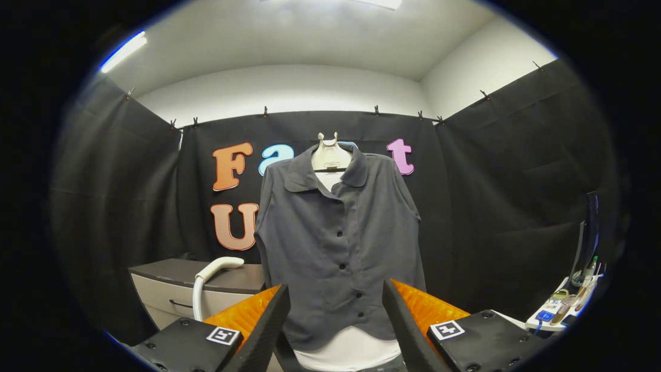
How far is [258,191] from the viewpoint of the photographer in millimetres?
1189

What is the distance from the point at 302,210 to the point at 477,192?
1224 mm

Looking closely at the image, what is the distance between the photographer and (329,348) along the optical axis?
39.7 centimetres

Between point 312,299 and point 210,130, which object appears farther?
point 210,130

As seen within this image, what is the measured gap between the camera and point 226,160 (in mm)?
1220

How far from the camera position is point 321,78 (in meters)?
2.050

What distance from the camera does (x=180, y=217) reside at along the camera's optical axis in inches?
42.87

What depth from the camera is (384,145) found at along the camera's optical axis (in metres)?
1.312

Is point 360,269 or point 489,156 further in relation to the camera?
point 489,156

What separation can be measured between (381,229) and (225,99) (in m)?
2.266

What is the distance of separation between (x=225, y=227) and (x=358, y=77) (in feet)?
7.730

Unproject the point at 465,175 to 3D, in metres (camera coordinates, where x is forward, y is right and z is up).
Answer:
(1.194, 0.980, 0.116)

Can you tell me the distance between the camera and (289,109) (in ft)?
4.589

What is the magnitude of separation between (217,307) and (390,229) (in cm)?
58.6

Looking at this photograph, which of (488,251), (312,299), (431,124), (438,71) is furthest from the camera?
(438,71)

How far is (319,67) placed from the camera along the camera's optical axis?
2108 mm

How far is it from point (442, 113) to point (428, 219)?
5.313ft

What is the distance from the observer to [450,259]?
1.155 m

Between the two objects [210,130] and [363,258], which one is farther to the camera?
[210,130]

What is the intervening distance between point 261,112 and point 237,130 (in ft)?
0.822

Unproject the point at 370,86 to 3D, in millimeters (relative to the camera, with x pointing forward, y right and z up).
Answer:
(2106, 470, 1420)

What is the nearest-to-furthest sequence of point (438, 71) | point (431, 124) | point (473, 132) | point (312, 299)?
point (312, 299), point (473, 132), point (431, 124), point (438, 71)

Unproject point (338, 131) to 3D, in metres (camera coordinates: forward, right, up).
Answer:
(1.321, 0.056, 0.435)
